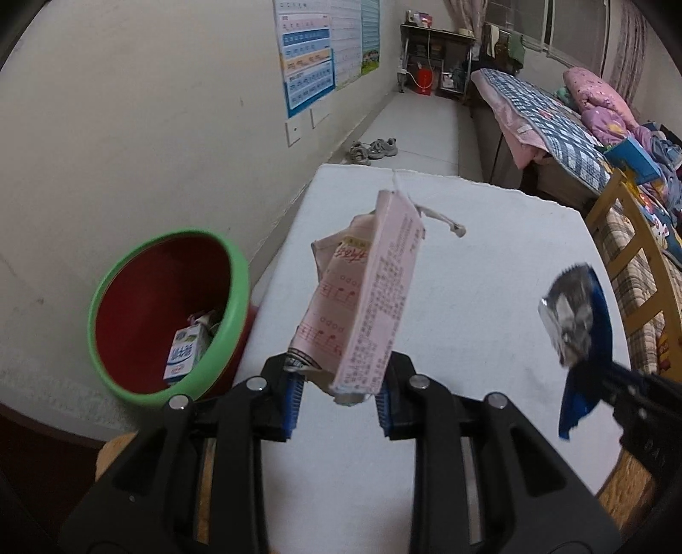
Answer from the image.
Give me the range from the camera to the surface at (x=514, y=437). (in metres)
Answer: 0.048 metres
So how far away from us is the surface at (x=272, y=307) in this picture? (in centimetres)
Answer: 27.2 centimetres
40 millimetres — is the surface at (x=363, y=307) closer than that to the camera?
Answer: no
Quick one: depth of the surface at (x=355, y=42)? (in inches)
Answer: 36.8 inches
